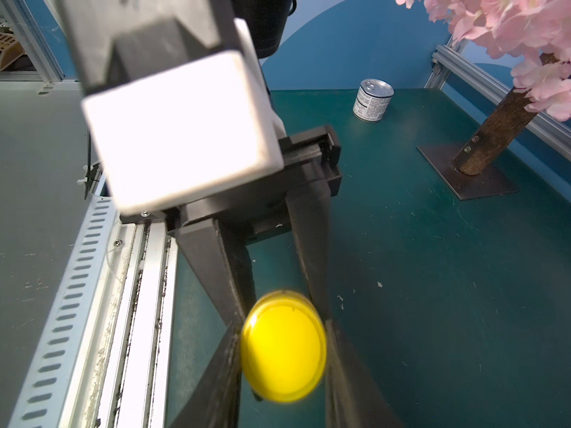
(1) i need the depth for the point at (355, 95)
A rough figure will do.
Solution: 66 cm
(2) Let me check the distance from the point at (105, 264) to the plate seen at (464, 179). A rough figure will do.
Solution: 62 cm
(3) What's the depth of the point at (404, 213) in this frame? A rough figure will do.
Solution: 42 cm
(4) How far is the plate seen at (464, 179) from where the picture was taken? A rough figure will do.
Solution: 48 cm
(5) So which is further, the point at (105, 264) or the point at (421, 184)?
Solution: the point at (421, 184)
